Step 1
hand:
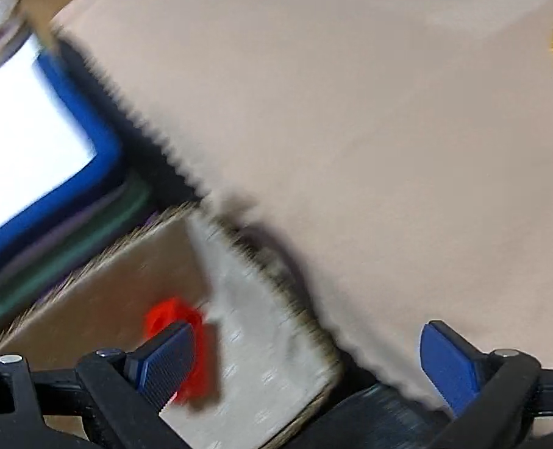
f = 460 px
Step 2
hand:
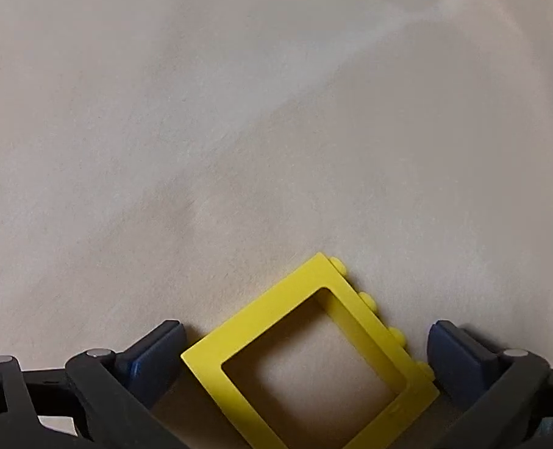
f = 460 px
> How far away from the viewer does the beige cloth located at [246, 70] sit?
Roughly 21.5 cm.
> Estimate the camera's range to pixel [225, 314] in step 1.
Roughly 38.2 cm.
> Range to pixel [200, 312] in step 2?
Roughly 16.5 cm.
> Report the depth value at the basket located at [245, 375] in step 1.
Roughly 35.4 cm.
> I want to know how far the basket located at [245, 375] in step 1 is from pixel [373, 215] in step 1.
Roughly 17.5 cm.
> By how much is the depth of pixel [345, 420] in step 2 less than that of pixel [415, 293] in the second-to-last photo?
8.6 cm.
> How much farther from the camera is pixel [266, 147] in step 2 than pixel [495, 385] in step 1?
11.8 cm.
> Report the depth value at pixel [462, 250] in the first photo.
Roughly 23.9 cm.
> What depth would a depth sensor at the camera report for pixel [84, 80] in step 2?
Roughly 20.1 cm.
